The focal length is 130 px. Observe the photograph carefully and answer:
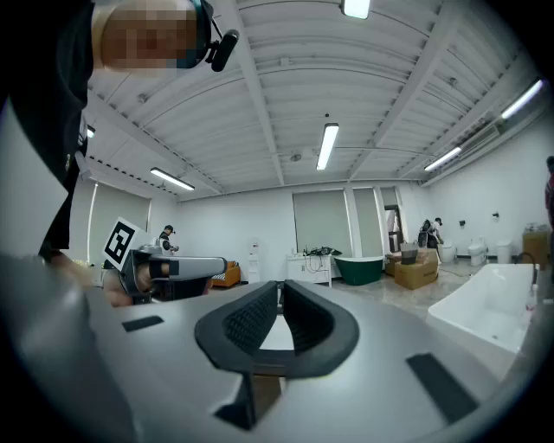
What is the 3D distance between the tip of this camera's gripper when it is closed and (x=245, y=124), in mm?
2201

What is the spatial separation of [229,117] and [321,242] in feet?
11.257

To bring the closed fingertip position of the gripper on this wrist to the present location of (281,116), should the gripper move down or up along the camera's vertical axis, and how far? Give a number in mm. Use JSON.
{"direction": "up", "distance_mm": 1520}

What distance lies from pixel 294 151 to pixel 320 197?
6.432ft

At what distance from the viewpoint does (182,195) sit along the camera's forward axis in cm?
392.9

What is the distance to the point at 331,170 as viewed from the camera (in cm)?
324.6

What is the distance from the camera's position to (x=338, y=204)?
364.0cm

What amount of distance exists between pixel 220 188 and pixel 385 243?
5.141m

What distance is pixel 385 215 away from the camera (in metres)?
3.326

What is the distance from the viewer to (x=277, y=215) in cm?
364.0

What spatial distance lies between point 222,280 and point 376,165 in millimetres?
4847

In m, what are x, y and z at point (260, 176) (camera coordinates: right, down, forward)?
(-0.577, -1.093, 3.385)

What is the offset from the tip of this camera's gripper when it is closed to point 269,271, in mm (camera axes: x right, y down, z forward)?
(-316, 1388, 3239)

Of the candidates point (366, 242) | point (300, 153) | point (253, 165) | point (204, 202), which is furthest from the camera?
point (204, 202)

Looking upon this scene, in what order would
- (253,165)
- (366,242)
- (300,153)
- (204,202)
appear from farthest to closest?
(204,202), (366,242), (253,165), (300,153)

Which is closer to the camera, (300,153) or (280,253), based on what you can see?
(300,153)

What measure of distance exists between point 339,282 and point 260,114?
371.3 cm

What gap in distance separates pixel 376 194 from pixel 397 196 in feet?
2.890

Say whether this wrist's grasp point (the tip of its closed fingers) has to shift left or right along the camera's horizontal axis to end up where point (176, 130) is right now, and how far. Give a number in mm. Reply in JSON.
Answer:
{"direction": "left", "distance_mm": 1630}

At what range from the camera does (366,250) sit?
3306 millimetres

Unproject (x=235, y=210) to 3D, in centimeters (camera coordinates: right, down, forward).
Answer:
(-139.2, -20.8, 376.2)

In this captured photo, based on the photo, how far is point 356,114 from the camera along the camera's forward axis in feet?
4.952

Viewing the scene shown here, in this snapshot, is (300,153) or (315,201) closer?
(300,153)

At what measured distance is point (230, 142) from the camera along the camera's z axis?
2.010 meters

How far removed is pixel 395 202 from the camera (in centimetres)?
348.3

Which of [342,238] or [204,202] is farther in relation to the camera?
[204,202]

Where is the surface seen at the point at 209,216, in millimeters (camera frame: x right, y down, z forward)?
(-2259, -29, 3805)
